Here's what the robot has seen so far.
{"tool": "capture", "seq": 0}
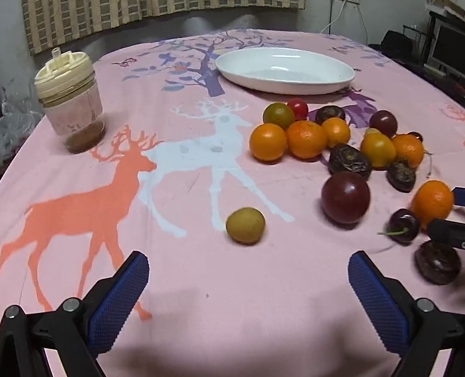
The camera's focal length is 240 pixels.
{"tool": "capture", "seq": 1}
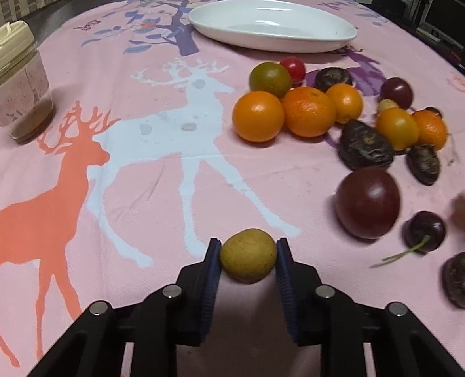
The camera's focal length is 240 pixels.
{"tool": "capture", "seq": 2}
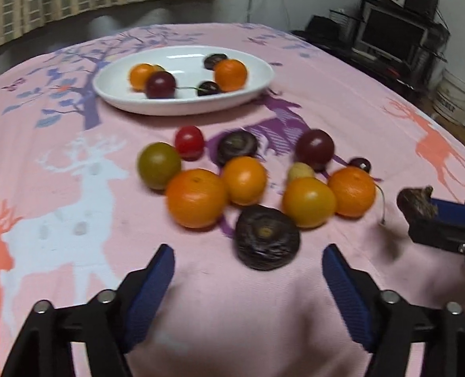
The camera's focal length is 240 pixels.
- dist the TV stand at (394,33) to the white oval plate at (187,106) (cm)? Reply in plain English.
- About 152.3 centimetres, straight-line.
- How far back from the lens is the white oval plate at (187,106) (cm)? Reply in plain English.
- Estimated at 23.2 centimetres.
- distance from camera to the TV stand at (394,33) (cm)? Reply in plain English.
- About 99.9 centimetres.
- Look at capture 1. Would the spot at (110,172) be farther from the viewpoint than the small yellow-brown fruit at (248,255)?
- Yes
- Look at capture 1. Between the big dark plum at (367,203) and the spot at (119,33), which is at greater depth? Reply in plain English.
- That's the spot at (119,33).
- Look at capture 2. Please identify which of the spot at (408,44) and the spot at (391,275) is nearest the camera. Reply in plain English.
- It looks like the spot at (391,275) is nearer.
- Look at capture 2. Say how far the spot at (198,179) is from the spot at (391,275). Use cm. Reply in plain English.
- Best guess: 16.0 centimetres.
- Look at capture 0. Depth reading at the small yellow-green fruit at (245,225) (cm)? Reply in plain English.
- Estimated at 16.7 centimetres.
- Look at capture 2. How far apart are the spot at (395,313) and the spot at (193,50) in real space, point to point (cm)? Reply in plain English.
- Roughly 46.5 centimetres.
